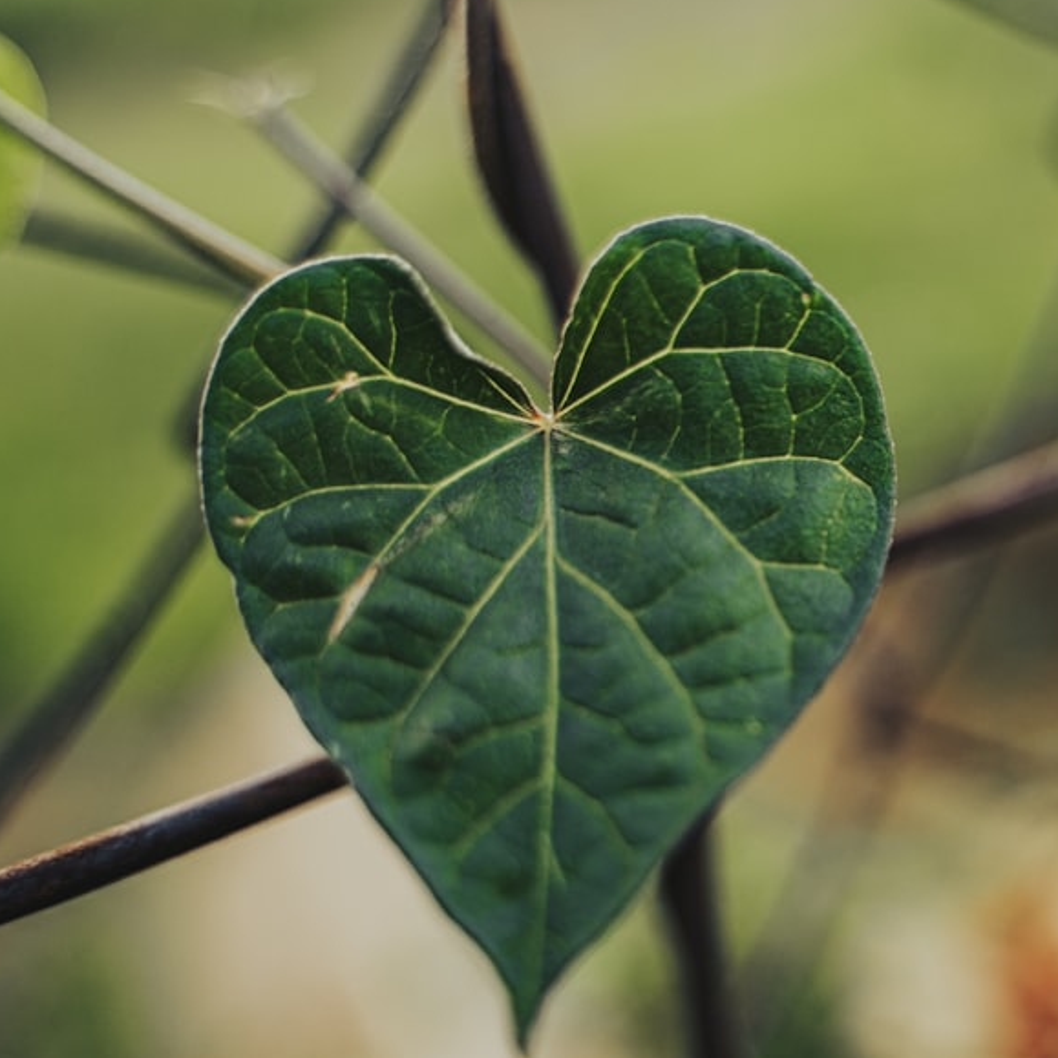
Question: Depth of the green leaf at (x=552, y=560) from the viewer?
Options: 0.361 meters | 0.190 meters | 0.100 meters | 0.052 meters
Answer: 0.190 meters

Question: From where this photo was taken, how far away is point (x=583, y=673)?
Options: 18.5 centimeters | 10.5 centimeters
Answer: 18.5 centimeters

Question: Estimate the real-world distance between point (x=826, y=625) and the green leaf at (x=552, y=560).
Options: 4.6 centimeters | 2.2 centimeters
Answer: 2.2 centimeters

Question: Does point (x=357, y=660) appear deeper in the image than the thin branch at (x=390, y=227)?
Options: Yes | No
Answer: No

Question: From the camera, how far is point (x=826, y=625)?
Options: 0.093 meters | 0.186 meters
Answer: 0.186 meters

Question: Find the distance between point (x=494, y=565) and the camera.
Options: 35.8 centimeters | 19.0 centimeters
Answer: 19.0 centimeters

